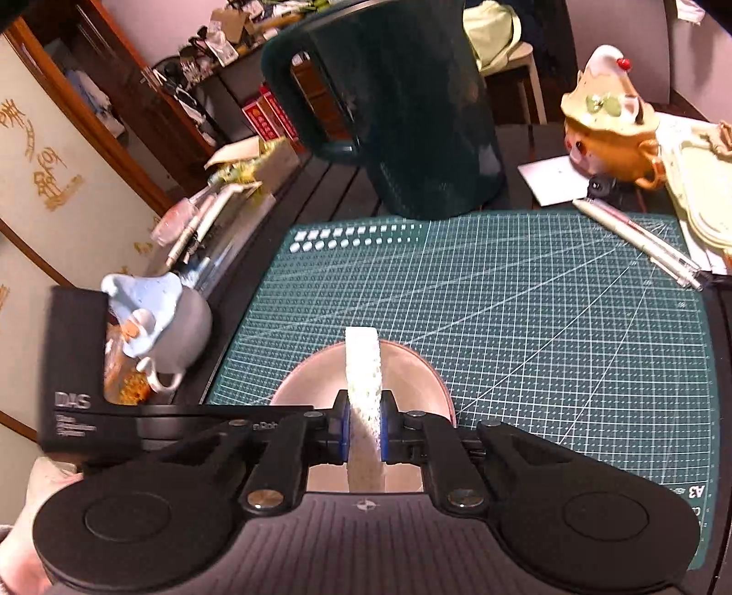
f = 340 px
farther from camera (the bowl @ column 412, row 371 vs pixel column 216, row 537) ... The bowl @ column 412, row 371
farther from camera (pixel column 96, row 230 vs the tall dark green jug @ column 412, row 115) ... Pixel column 96, row 230
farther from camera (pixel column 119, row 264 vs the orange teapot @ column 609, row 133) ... Pixel column 119, row 264
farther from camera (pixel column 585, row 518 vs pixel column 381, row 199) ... Pixel column 381, row 199
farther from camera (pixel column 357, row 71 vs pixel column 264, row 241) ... Pixel column 264, row 241
